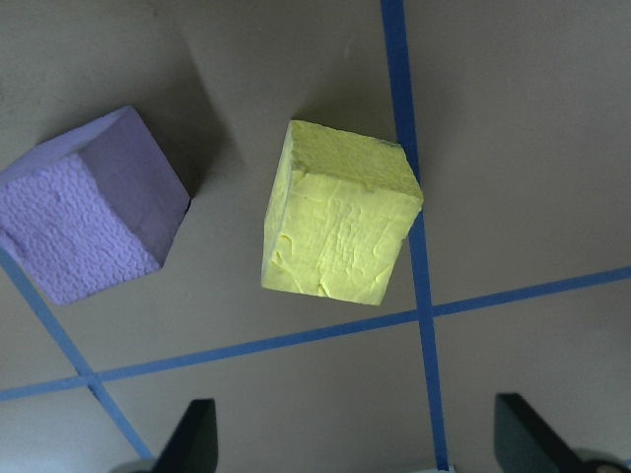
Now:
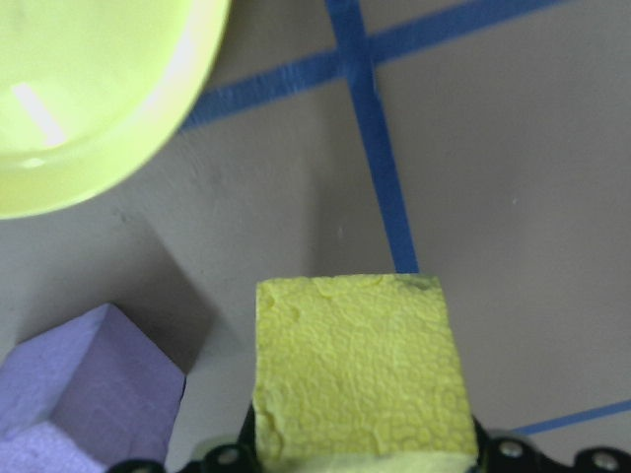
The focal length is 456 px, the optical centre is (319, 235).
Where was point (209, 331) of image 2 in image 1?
[219, 153]
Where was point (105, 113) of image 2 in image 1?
out of view
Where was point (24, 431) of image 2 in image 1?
[51, 166]
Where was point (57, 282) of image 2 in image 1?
[84, 77]
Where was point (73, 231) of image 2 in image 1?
[106, 20]
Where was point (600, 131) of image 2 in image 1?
out of view
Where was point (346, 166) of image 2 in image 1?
out of view
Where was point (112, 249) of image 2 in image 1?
[140, 46]
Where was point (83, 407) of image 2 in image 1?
[105, 162]
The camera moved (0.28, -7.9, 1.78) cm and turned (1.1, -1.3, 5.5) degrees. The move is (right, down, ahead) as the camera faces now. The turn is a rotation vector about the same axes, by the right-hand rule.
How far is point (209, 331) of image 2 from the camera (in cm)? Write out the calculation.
In image 1: (219, 153)
Lens distortion: small
Corrected for the turn = (219, 153) rotated by (-1.1, 1.3, -5.5) degrees = (223, 172)
Shift in y = 172 - 331 = -159 px
Pixels from centre = 172 - 235 = -63 px
Depth = (focal length × move down - pixels from centre × move ahead) / shift = (456 × (-7.9) - (-63) × 1.78) / (-159) = (-3602.4 - (-112.14)) / (-159) = -3490.26 / (-159) = 22.0 cm
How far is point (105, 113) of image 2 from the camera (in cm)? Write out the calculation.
In image 1: out of view, so can't triangulate
Estimated depth ≈ 15.1 cm
